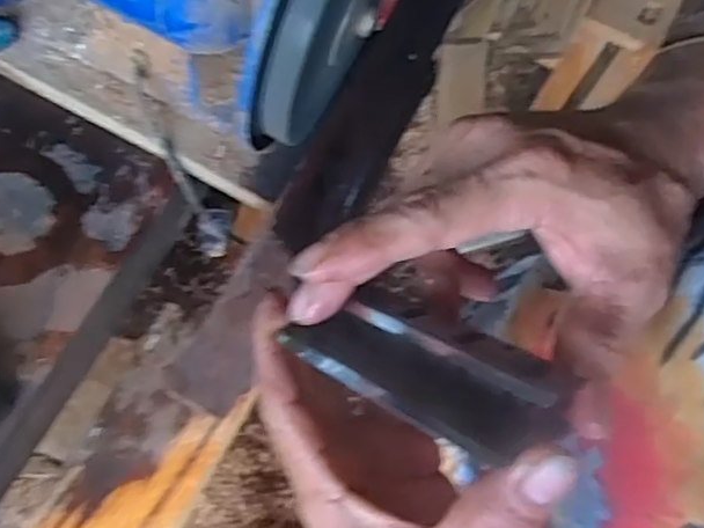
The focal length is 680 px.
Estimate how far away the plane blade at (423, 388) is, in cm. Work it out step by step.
Edge pixels: (329, 318), (564, 435)
True span ≈ 9.6 cm
Apparent span = √((564 - 329)² + (435 - 318)²) = 263 px
Distance = focal length · true span / apparent span = 680 · 9.6 / 263 = 24.8 cm
